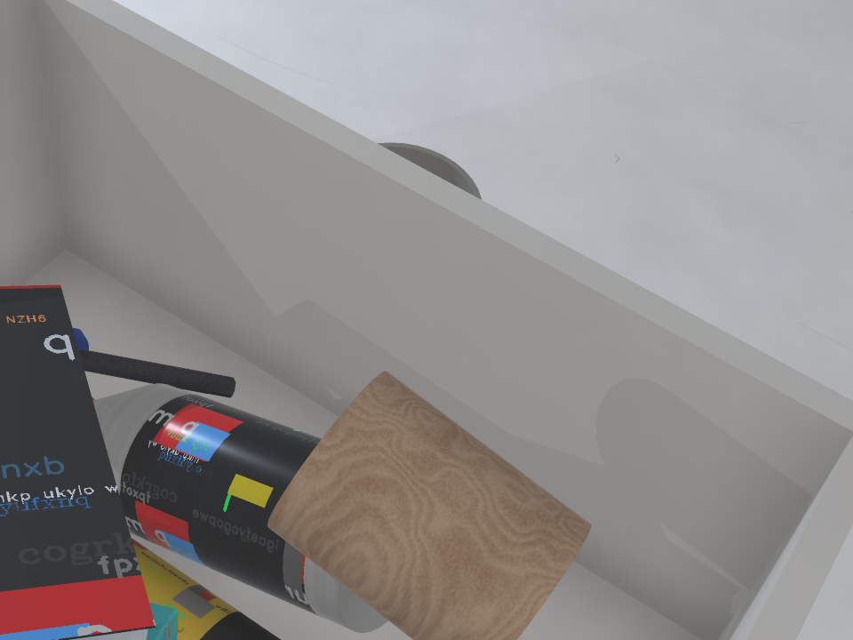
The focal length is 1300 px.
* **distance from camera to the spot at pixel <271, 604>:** 561 mm
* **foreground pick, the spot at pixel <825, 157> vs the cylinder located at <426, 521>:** The cylinder located at <426, 521>
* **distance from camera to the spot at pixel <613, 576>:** 584 mm
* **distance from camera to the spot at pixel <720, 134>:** 800 mm
